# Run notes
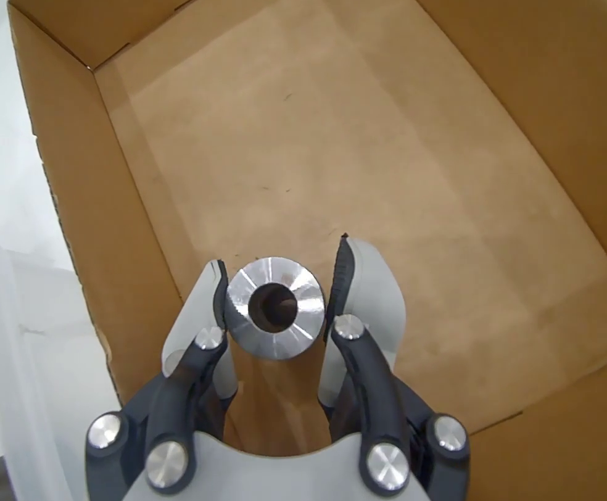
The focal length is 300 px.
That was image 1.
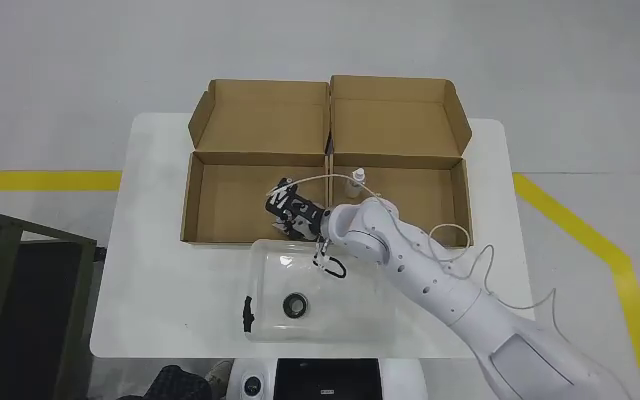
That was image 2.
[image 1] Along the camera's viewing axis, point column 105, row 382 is 103 mm out.
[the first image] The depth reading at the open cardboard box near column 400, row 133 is 160 mm.
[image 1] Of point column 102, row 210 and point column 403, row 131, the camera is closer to point column 102, row 210.
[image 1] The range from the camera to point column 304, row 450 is 142 mm.
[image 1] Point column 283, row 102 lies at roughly 173 mm from the camera.
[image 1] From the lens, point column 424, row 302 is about 145 mm away.
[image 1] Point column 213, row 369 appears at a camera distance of 82 mm.
